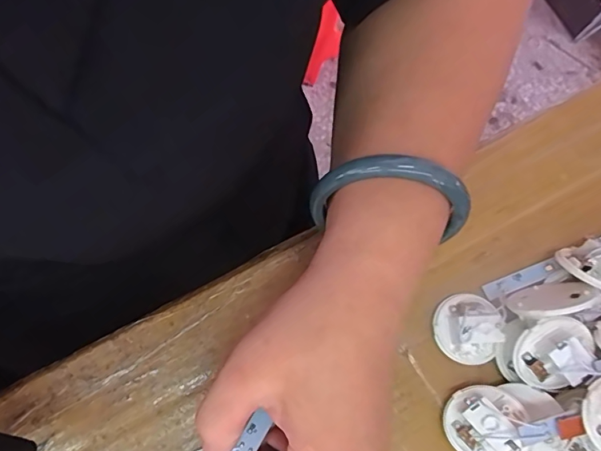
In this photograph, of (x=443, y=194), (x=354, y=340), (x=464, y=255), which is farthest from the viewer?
(x=464, y=255)

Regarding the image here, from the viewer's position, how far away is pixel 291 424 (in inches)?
6.66

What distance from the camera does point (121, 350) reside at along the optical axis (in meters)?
0.231

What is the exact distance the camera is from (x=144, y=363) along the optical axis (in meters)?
0.230

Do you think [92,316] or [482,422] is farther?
[92,316]

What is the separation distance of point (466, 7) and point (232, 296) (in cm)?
17.7

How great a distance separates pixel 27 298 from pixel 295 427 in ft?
2.097

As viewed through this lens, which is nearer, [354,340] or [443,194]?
[354,340]

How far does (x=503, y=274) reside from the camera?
278mm

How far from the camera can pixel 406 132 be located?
0.263m

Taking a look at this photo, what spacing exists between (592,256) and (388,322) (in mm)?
139

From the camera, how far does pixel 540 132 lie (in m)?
0.305

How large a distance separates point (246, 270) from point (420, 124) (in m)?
0.122

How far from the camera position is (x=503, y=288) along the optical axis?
273mm

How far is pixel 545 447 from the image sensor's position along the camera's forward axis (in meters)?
0.227

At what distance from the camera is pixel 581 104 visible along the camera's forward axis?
30.7 centimetres

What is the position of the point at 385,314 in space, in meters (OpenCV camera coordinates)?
(0.033, 0.037, 0.185)

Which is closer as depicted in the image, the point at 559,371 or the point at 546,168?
the point at 559,371

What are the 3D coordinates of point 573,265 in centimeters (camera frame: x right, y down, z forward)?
(13.9, 2.4, 25.9)

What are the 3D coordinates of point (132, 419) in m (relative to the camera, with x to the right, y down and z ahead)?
(-0.092, 0.106, 0.221)

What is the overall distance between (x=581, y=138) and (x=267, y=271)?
20.8 cm

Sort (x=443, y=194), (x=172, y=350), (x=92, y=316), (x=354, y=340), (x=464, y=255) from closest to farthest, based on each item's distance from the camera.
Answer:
1. (x=354, y=340)
2. (x=443, y=194)
3. (x=172, y=350)
4. (x=464, y=255)
5. (x=92, y=316)
